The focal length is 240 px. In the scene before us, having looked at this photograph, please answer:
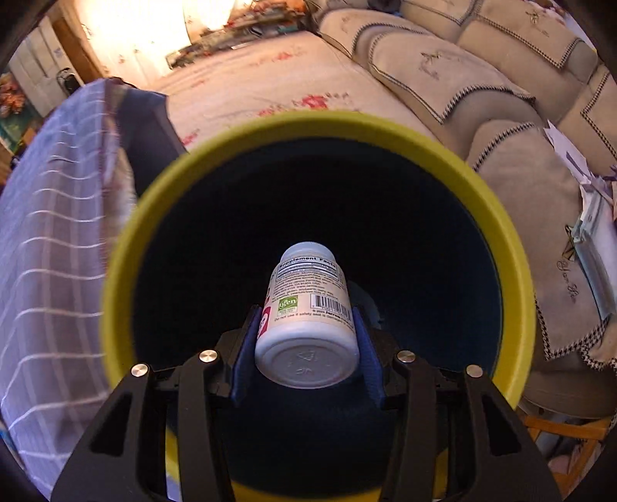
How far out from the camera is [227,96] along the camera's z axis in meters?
0.971

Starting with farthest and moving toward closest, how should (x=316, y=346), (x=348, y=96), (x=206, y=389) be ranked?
1. (x=348, y=96)
2. (x=316, y=346)
3. (x=206, y=389)

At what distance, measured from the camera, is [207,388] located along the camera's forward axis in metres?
0.061

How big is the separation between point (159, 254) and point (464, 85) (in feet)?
2.872

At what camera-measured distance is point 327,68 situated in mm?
1008

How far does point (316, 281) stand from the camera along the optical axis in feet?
0.356

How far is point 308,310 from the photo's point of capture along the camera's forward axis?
9.4cm

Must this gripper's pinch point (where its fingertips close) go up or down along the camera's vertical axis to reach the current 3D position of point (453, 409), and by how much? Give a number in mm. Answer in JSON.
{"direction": "down", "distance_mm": 18}

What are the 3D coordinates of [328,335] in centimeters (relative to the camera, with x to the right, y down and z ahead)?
(0.8, 3.1, 8.6)

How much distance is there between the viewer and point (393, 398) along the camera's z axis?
6.1 cm

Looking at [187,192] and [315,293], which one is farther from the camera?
[187,192]

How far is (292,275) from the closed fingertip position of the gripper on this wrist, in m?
0.031

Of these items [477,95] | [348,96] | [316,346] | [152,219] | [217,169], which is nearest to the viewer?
[316,346]

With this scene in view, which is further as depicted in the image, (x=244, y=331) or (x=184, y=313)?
(x=184, y=313)

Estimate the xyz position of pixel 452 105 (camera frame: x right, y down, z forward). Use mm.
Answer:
(463, -462, 534)

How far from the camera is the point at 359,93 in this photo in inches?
34.53

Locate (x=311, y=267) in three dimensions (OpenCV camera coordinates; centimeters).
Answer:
(0.3, 0.7, 11.8)

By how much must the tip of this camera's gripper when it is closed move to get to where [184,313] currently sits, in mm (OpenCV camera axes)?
(-77, 1, 1)

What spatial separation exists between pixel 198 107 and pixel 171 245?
122.6 centimetres

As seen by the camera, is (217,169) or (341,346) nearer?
(341,346)

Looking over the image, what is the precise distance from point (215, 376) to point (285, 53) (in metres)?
1.771

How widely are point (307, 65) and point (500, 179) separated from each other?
1163 mm

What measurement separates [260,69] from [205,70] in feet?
1.709

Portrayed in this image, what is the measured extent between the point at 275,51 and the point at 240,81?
51.2cm

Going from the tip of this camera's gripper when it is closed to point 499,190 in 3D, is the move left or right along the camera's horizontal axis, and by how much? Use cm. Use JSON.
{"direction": "right", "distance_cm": 53.0}

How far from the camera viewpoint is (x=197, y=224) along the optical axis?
0.450 feet

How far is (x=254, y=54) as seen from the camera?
4.017 feet
